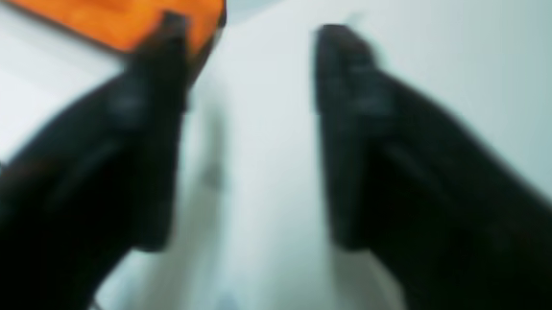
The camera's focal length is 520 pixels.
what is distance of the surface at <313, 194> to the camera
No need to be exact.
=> Estimated at 0.18 m.
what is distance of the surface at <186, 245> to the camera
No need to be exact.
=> Estimated at 0.17 m.
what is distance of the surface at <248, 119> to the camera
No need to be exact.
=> Estimated at 0.18 m.
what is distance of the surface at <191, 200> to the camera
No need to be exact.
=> Estimated at 0.17 m.
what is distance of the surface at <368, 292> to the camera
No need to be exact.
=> Estimated at 0.18 m.
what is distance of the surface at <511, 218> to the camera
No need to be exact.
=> Estimated at 0.06 m.
